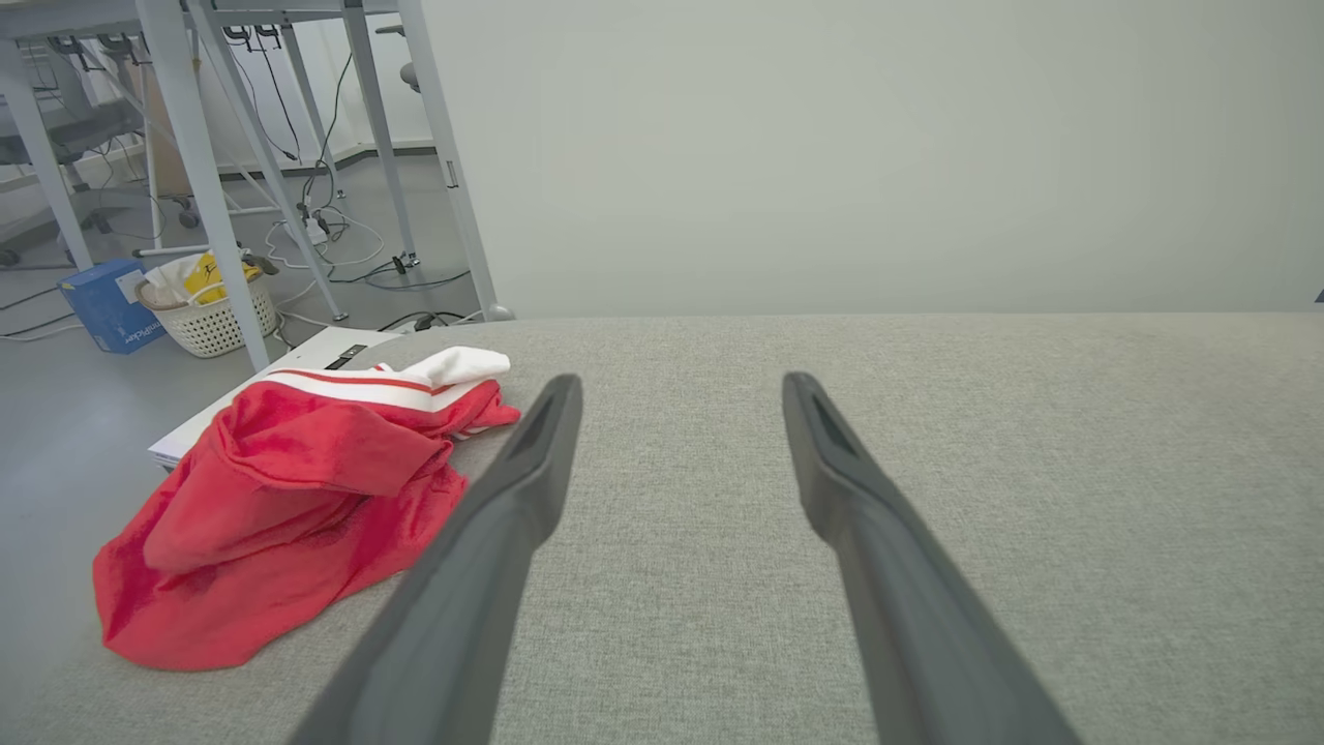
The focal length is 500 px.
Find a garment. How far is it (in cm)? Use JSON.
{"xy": [289, 507], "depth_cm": 22.0}
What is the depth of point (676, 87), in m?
0.566
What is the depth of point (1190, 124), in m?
0.523
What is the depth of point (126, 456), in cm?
91.1
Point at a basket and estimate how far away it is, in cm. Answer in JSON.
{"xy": [207, 315], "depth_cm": 112.9}
